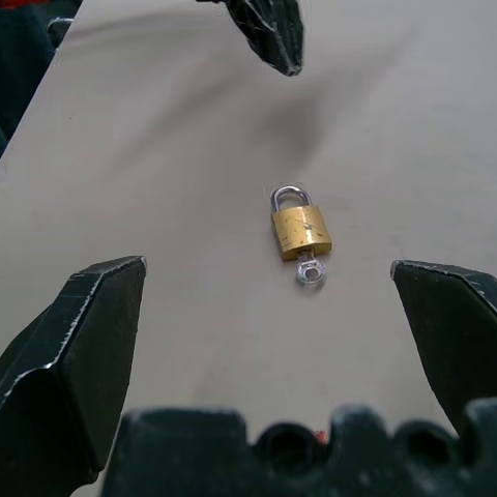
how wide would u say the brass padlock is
0.022 m
